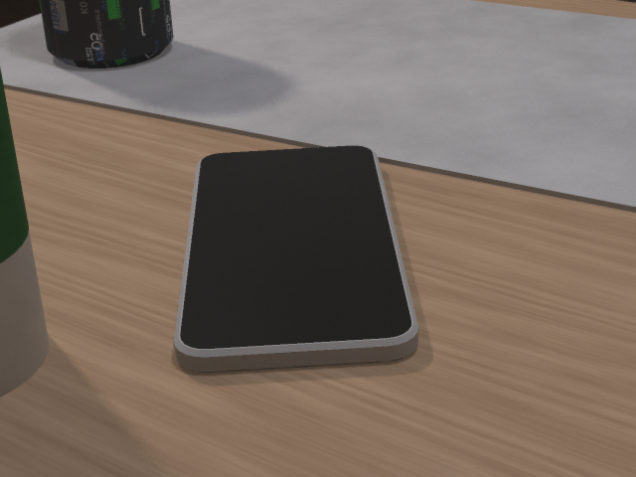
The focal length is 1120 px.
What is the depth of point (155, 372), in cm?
33.1
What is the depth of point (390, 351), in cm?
32.7
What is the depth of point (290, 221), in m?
0.40
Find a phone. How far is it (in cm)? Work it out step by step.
Location: (292, 263)
Edges: (184, 264), (399, 251)
Span in pixels = √((399 - 184)² + (264 - 251)²) = 215 px
Actual span ≈ 7.2 cm
Depth = focal length · actual span / span in pixels = 1120 · 7.2 / 215 = 37.5 cm
